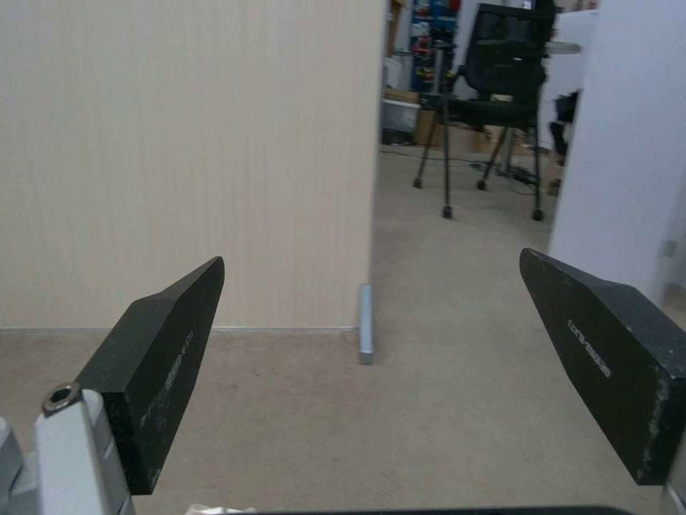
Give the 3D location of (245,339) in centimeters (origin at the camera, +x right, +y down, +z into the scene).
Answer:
(-25.4, 16.1, 98.2)

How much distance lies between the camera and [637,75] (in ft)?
3.955

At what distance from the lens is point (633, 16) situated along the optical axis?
119.2 centimetres

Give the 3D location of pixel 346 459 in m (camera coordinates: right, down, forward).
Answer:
(0.007, 0.293, 0.718)

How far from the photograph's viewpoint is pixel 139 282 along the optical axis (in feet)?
3.082

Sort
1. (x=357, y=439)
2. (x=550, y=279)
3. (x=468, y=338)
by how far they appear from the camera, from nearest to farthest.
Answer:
(x=550, y=279) < (x=357, y=439) < (x=468, y=338)

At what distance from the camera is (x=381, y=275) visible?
1.328 meters

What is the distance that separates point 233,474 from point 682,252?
1550mm

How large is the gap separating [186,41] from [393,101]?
116.68 inches

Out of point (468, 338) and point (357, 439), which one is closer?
point (357, 439)

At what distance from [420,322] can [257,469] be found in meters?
0.599

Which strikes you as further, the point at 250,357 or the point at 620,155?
the point at 620,155

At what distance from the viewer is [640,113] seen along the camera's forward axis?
1.213 m

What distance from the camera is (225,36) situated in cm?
78.8

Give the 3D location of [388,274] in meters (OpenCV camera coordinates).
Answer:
(0.165, 0.047, 1.345)

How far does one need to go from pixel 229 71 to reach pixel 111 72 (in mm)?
242

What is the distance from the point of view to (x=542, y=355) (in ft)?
3.400

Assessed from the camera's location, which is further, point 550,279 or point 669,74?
point 669,74

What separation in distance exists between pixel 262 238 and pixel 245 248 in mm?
47

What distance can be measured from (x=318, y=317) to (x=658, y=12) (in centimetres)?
123.2

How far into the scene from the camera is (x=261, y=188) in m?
0.900

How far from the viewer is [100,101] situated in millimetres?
797

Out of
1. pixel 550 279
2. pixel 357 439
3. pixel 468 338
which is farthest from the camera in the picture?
pixel 468 338
